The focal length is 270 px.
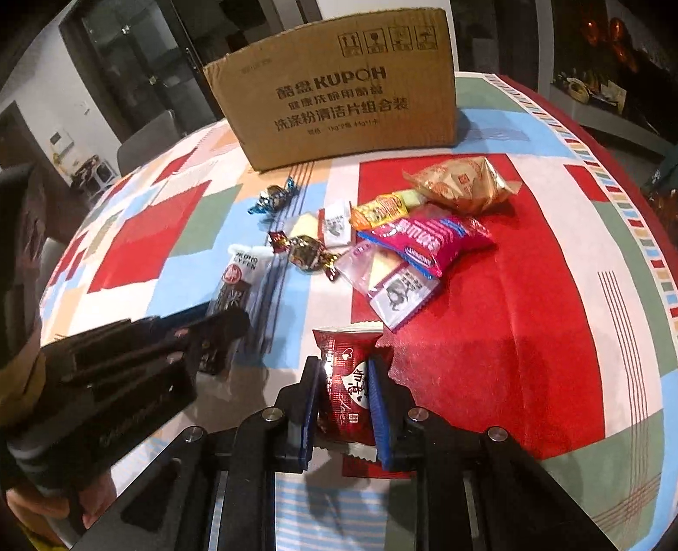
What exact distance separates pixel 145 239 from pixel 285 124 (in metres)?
0.253

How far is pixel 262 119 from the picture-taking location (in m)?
0.235

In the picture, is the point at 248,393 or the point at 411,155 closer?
the point at 248,393

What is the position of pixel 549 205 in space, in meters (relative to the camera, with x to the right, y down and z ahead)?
(0.178, -0.063, 0.169)

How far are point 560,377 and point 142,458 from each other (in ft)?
0.980

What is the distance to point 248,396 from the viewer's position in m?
0.147

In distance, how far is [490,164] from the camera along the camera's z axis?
156mm

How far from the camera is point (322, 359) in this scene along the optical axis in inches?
4.55

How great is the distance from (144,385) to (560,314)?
0.209 meters

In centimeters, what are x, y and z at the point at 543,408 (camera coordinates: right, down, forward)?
(10.9, 6.9, 9.8)

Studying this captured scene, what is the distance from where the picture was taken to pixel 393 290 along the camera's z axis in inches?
6.07

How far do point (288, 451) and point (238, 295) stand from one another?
0.367 ft

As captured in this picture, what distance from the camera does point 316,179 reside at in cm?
25.7

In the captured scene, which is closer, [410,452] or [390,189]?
[410,452]

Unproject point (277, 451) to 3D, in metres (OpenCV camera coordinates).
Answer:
(-0.018, 0.050, 0.063)

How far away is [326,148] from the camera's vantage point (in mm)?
264

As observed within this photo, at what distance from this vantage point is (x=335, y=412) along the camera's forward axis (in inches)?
3.92

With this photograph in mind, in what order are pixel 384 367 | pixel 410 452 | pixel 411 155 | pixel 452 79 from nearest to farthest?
pixel 410 452
pixel 384 367
pixel 452 79
pixel 411 155

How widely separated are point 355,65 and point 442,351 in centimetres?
23.4

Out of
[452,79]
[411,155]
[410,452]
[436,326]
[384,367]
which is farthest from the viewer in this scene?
[411,155]

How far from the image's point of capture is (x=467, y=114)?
0.933 feet

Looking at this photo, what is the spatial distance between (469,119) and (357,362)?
333 mm

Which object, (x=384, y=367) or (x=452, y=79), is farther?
(x=452, y=79)
